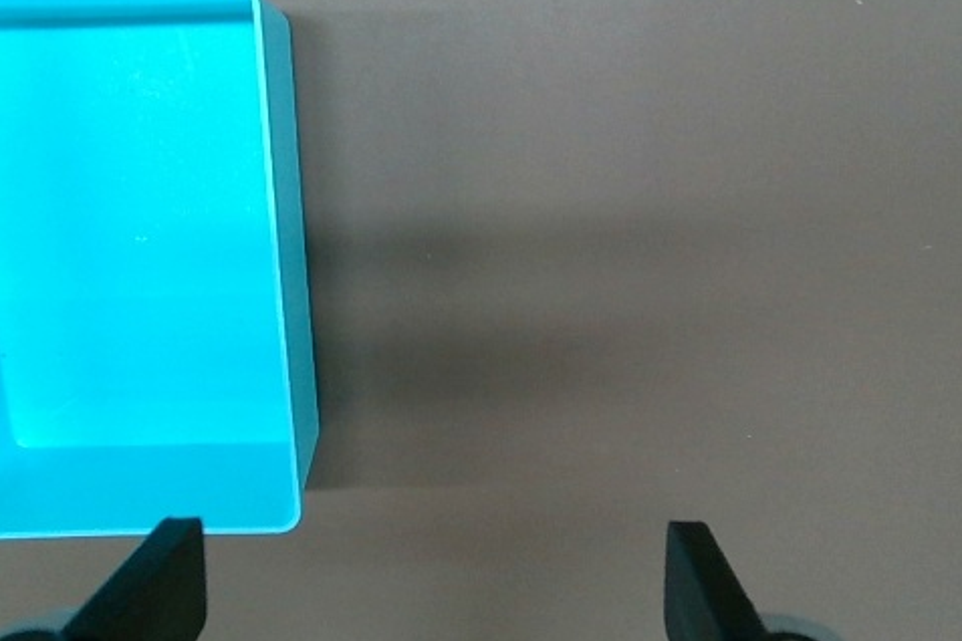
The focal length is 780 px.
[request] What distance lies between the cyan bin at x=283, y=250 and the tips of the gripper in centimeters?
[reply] 30.6 centimeters
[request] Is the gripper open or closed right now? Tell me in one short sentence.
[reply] The gripper is open.
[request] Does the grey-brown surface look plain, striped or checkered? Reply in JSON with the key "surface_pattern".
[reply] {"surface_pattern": "plain"}
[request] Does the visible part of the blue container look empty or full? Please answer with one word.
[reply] Empty
